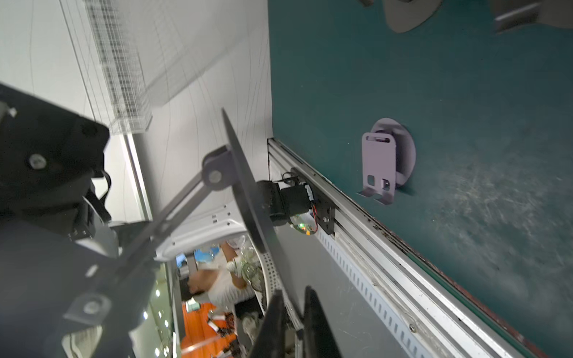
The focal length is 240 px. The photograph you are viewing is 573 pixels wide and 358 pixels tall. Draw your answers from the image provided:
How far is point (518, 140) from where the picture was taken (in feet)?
0.634

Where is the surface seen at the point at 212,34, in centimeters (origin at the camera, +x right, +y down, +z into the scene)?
(-18.9, -35.1, 61.5)

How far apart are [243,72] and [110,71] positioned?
1.031 ft

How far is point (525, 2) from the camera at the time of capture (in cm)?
13.6

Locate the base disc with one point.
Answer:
(253, 194)

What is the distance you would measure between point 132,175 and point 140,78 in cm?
24.1

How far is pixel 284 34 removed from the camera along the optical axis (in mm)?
560

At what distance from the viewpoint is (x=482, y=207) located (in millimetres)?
228

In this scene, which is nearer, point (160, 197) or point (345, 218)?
point (345, 218)

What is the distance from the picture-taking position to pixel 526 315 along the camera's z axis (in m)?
0.213

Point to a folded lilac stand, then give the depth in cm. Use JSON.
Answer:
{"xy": [381, 164], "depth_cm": 31.6}

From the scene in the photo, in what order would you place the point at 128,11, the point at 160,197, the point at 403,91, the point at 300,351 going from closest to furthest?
the point at 300,351, the point at 403,91, the point at 128,11, the point at 160,197

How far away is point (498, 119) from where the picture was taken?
0.665ft

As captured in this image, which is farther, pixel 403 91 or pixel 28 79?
pixel 28 79

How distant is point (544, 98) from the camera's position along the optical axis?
17.4cm

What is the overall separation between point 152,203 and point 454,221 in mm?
748

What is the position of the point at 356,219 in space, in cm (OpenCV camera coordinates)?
(12.1, 6.3, 42.0)

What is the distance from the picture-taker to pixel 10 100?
0.394ft

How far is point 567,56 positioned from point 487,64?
49 millimetres
